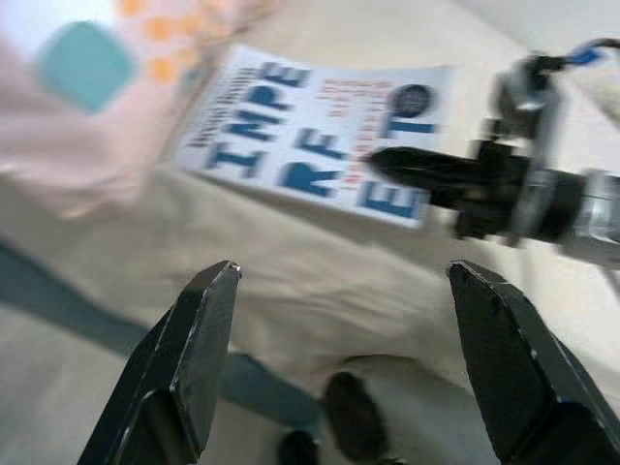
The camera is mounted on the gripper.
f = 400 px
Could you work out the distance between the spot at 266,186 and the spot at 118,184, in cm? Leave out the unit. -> 10.7
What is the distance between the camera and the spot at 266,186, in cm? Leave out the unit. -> 30.9
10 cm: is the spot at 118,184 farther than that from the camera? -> yes
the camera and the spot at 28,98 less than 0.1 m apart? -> no
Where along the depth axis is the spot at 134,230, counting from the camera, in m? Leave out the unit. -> 0.309
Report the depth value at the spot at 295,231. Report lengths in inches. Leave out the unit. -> 12.0
